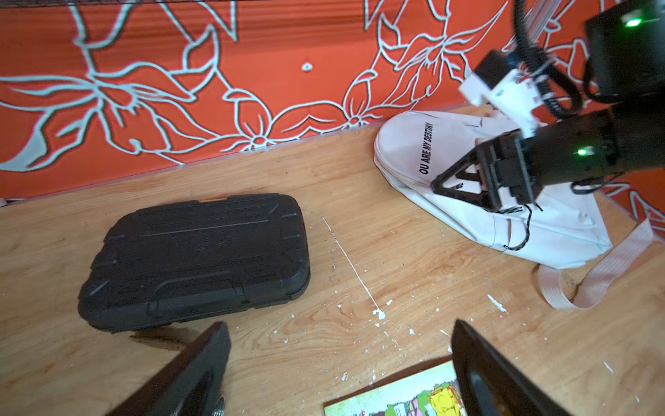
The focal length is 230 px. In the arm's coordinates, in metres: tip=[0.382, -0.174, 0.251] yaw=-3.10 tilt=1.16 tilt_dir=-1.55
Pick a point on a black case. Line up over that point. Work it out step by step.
Black case: pixel (194, 252)
Spot straight below the gripper: (325, 384)
Error right in the picture: about -0.165 m
Error up in the picture: about 0.117 m
Picture right, in the arm's axes = (cos(yaw), sin(yaw)) = (cos(-3.10), sin(-3.10)) = (-0.999, -0.042)
Picture up, in the arm's axes = (-sin(yaw), cos(yaw)) = (0.042, -0.999)
Move = error right * picture right + error up * picture up = -0.165 * (-0.999, -0.042) + 0.117 * (0.042, -0.999) = (0.170, -0.110) m
Goal = tip + move = (0.382, -0.174) + (0.170, -0.110) = (0.552, -0.284) m
Distance to move = sqrt(0.170^2 + (-0.110)^2) = 0.202 m
Lined up already (within 0.02 m)? 0.202 >= 0.02, so no
